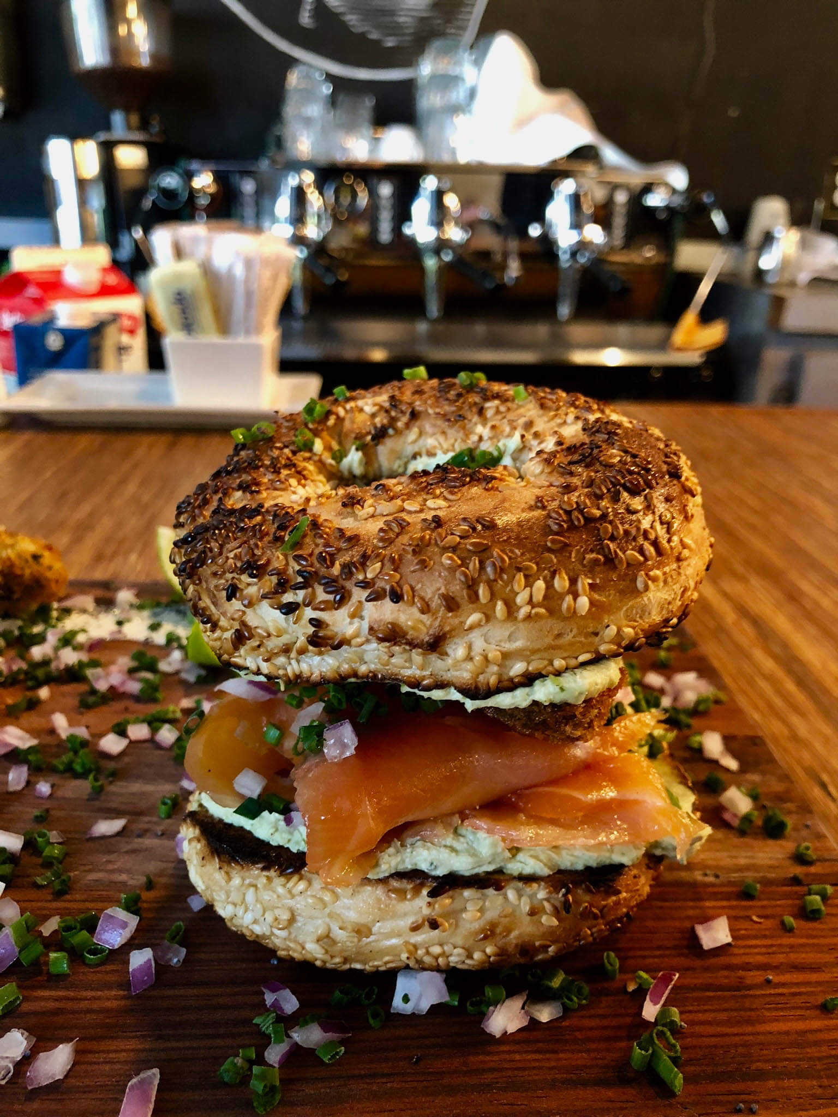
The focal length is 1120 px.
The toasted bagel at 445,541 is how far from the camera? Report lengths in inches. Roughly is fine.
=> 8 inches
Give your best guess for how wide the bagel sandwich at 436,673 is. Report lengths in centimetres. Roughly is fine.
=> 12 centimetres
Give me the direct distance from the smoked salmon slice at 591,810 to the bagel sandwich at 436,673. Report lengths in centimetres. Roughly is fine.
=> 5 centimetres
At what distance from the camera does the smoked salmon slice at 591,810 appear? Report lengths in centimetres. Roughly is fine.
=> 22 centimetres
